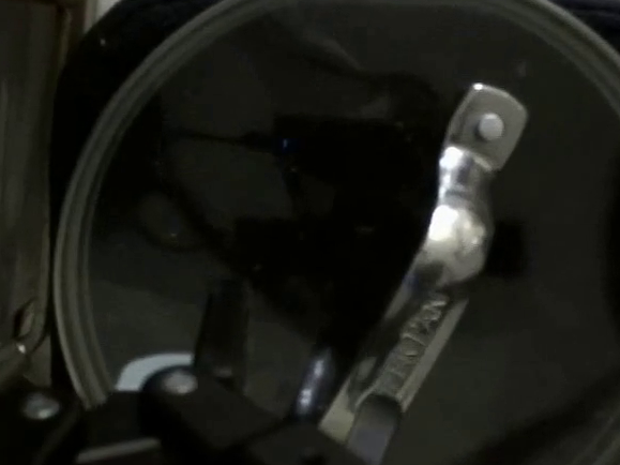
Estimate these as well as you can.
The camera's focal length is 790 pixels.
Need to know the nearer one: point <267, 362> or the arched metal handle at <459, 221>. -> The arched metal handle at <459, 221>
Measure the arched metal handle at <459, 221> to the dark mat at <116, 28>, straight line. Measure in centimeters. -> 10.1 cm
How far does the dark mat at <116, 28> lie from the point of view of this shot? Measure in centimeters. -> 20.4 cm
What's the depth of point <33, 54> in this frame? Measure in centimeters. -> 21.8 cm
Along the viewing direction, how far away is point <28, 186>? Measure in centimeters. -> 22.7 cm
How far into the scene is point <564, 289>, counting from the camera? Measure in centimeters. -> 21.7 cm
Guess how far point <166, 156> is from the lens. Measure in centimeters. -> 21.2 cm
